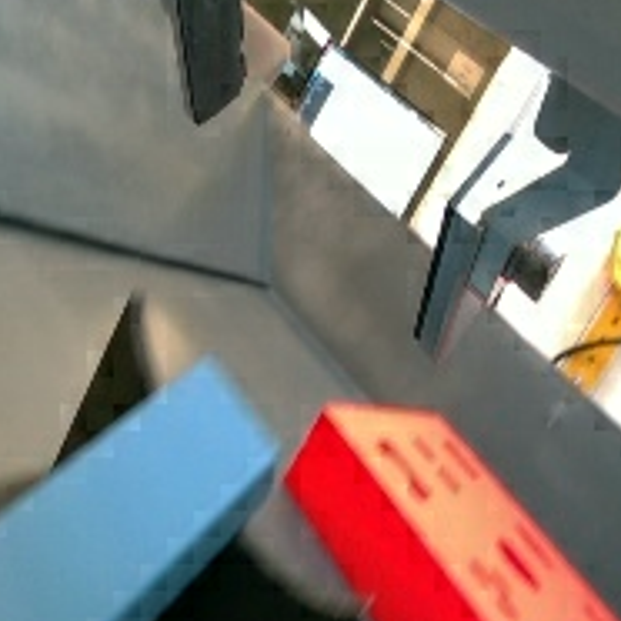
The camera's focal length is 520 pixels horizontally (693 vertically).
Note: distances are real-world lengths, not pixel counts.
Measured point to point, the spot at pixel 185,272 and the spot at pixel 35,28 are 19.8 centimetres apart.
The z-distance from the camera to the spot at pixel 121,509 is 14.6 centimetres.
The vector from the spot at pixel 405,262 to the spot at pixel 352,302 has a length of 7.2 centimetres.
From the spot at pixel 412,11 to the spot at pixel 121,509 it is 441.2 centimetres.
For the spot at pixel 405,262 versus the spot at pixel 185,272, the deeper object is the spot at pixel 405,262.
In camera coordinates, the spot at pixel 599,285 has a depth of 60.5 centimetres.
